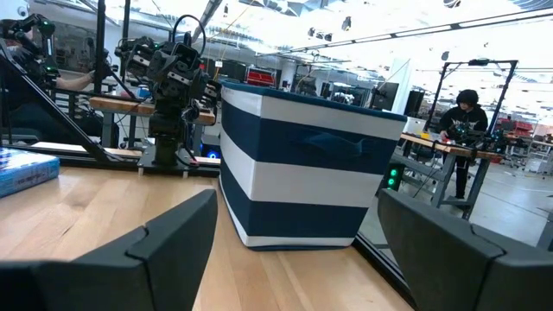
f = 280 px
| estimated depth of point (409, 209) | 0.09 metres. |
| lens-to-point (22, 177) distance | 0.50 metres. |
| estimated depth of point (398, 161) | 3.38 metres. |
